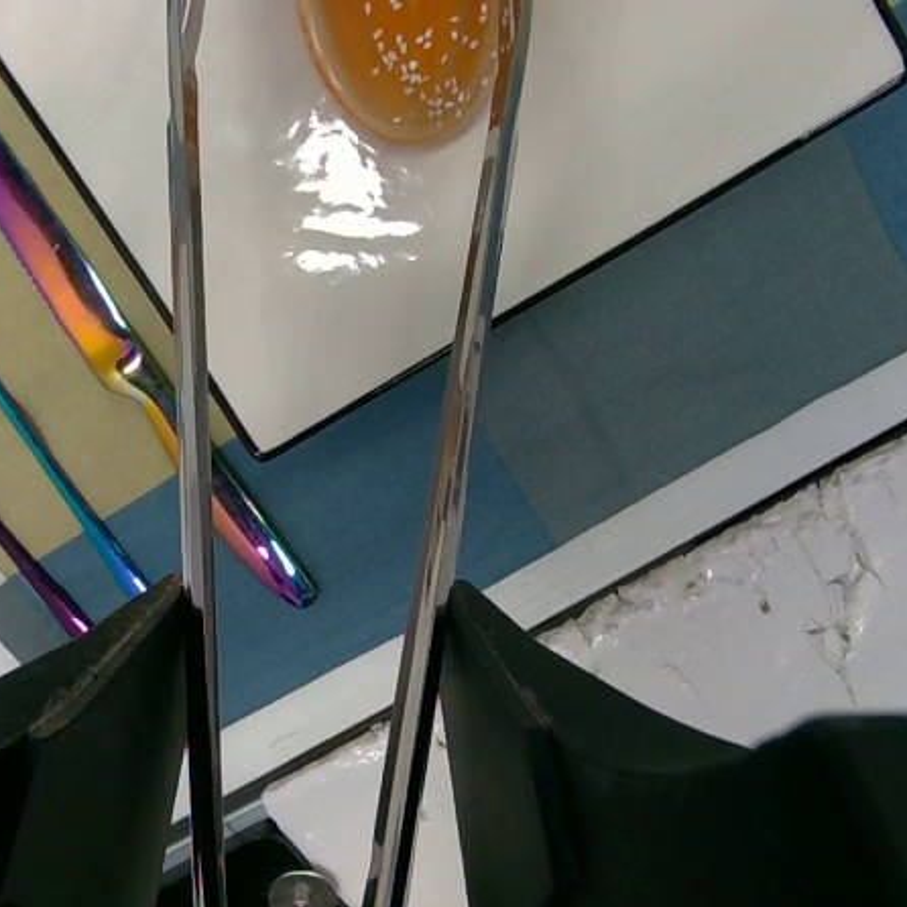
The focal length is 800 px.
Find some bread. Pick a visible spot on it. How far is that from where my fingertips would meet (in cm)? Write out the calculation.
Where the fingertips would meet: at (320, 591), depth ≈ 14.9 cm
Bread: at (407, 59), depth ≈ 20.3 cm
Ahead = object depth − fingertip depth = 20.3 − 14.9 = 5.4 cm
Right of the fingertips ≈ 2.0 cm
Down from the fingertips ≈ -13.0 cm
Total distance = √(ahead² + right² + down²) = √(5.4² + 2.0² + (-13.0)²) = 14.2 cm
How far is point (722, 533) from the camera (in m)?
0.286
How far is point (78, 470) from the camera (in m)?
0.279
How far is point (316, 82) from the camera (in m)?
0.226
